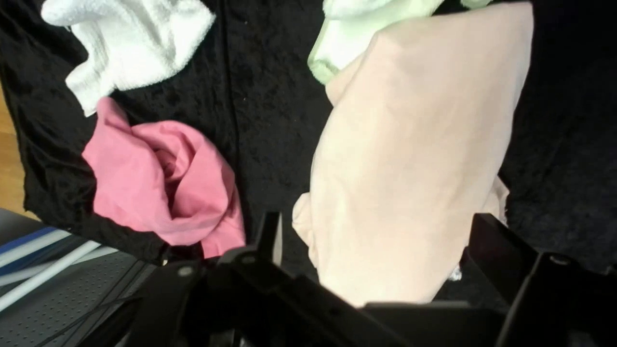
camera depth of the peach cloth at [410, 144]: 289 mm.
more remote of the white cloth at [135, 43] and the spot at pixel [128, 290]: The spot at pixel [128, 290].
distance between the spot at pixel [127, 38] and the white cloth at [135, 43]: 10 mm.
foreground pick, the spot at pixel [335, 190] vs the spot at pixel [127, 38]: The spot at pixel [335, 190].
the peach cloth at [410, 144]–the crumpled pink cloth at [159, 183] distance: 268 mm.
depth of the spot at pixel [73, 49]: 422 mm.
the crumpled pink cloth at [159, 183] depth: 388 mm.
